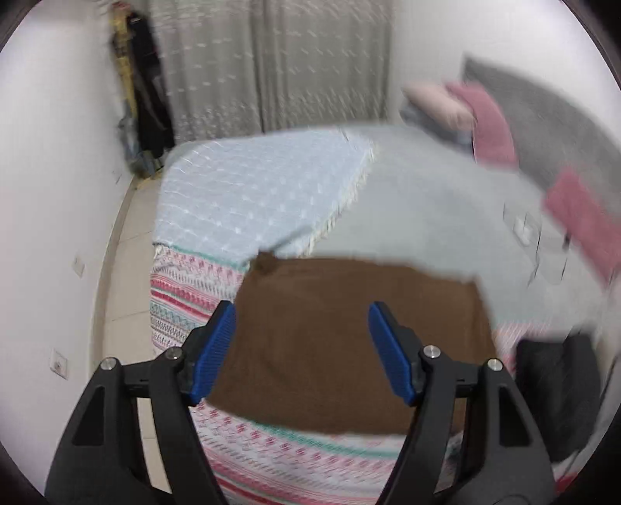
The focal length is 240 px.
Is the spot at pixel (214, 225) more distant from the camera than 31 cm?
yep
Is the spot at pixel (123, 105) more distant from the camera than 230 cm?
nope
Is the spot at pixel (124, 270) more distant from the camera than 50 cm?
yep
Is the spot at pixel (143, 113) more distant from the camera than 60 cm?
yep
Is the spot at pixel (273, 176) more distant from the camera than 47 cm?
yep
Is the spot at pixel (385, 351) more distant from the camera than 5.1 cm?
yep
